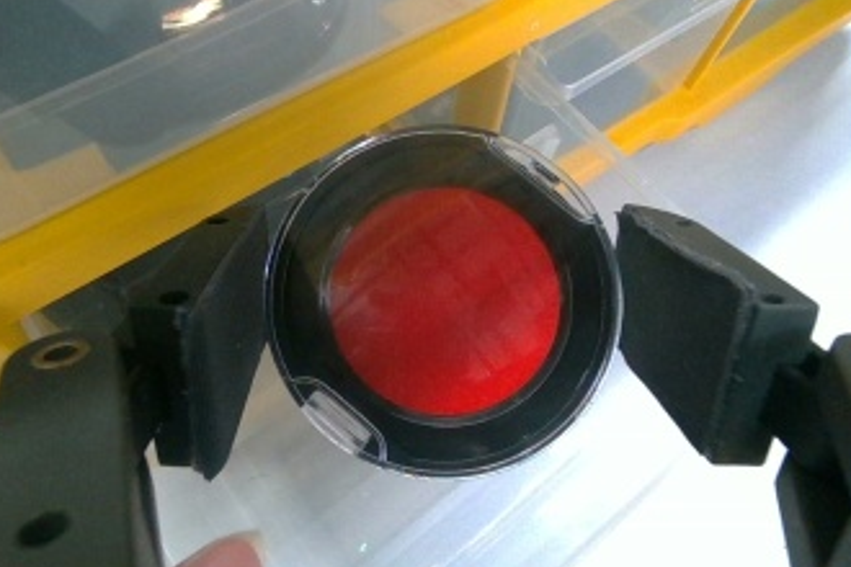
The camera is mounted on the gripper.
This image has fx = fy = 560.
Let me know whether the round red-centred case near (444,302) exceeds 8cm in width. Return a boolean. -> false
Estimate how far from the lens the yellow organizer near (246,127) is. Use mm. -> 105mm
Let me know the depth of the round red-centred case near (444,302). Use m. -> 0.089m
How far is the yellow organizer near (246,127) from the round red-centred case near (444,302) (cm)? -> 5.1cm
